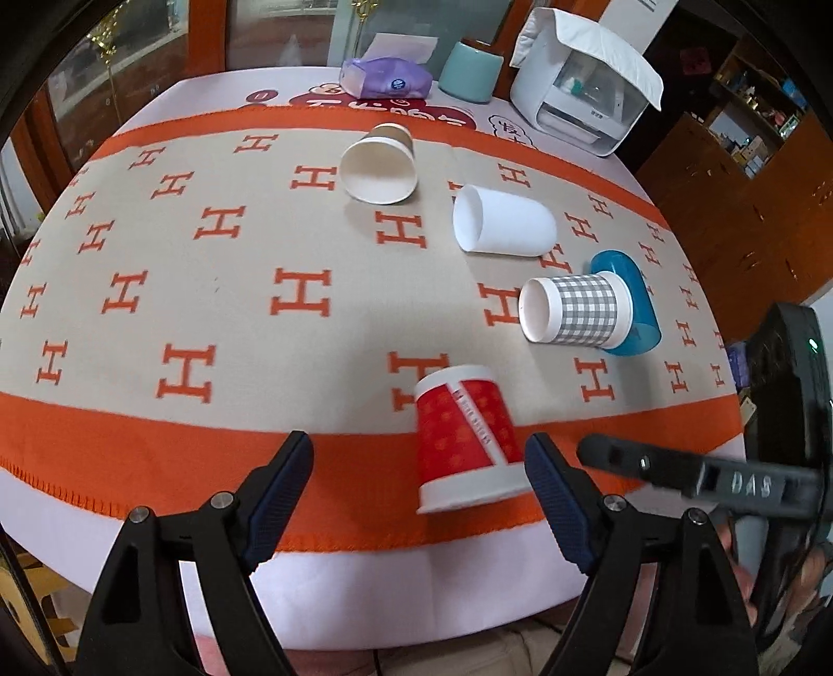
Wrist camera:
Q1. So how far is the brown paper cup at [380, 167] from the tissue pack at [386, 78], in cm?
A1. 29.7 centimeters.

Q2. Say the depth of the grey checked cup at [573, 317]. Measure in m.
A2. 0.228 meters.

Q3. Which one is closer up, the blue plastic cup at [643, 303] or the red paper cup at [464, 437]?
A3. The red paper cup.

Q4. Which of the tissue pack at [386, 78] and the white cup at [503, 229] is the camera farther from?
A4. The tissue pack.

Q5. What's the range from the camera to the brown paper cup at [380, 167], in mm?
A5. 264 millimeters.

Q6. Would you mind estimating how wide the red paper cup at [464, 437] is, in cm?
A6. 5.5 centimeters.

